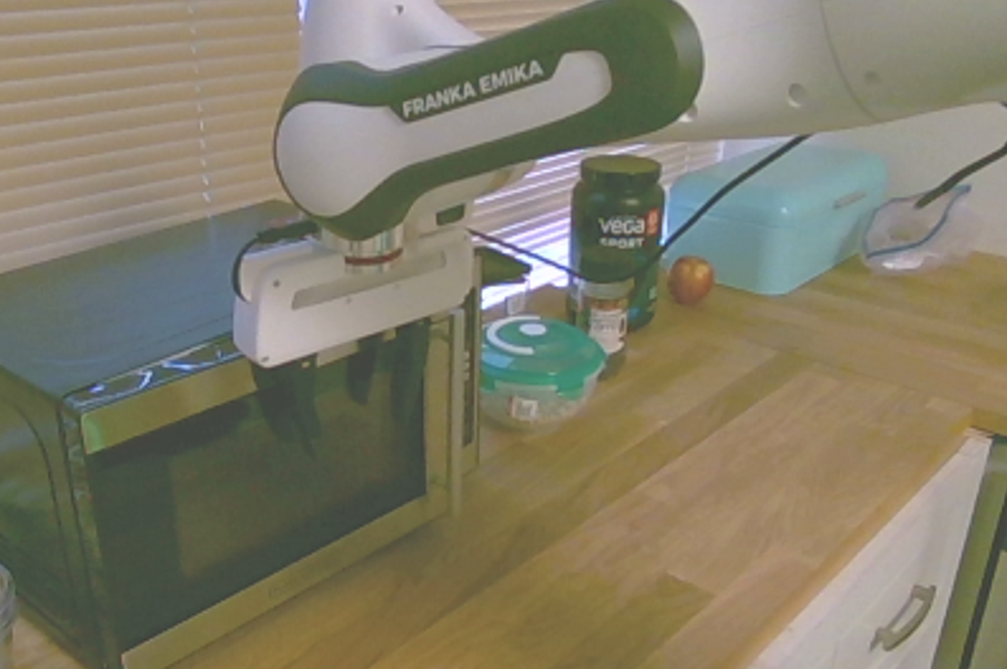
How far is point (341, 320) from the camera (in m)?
0.737
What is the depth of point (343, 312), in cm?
73.6
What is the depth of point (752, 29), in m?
0.430
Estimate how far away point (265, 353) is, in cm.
70.5
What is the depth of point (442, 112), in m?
0.502
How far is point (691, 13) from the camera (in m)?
0.436
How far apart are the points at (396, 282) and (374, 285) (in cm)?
2.2
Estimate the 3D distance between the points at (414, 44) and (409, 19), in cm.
1.6
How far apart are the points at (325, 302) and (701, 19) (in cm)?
35.6
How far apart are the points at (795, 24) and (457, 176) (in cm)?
17.0
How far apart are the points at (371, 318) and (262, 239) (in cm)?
11.4
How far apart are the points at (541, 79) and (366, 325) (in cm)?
32.0
